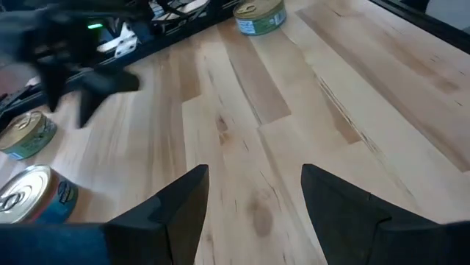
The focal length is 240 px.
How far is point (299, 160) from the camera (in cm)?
22.8
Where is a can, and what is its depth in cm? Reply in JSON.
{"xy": [38, 194], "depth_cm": 25.9}
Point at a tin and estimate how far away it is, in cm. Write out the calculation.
Location: (260, 14)
Edge pixels: (236, 17), (285, 17)
Size in the image = 285 - 236 = 49 px
Actual size: about 8.1 cm
Depth = focal length * actual size / size in the image = 240 * 8.1 / 49 = 39.7 cm
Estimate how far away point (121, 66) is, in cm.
49.5
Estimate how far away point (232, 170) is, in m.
0.247
